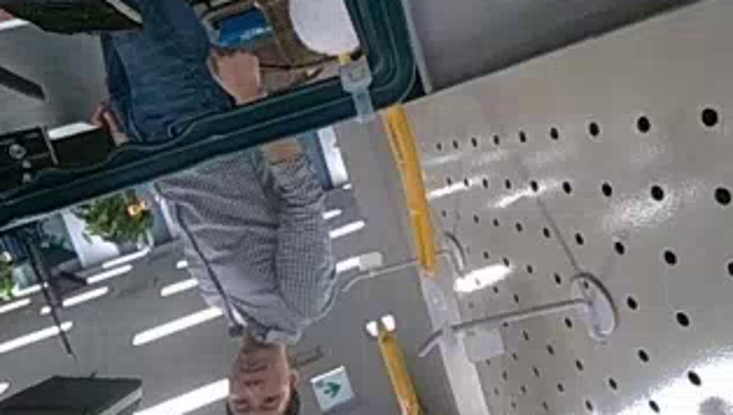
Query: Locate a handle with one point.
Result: [211, 143]
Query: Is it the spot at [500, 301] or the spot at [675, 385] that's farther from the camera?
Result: spot at [500, 301]
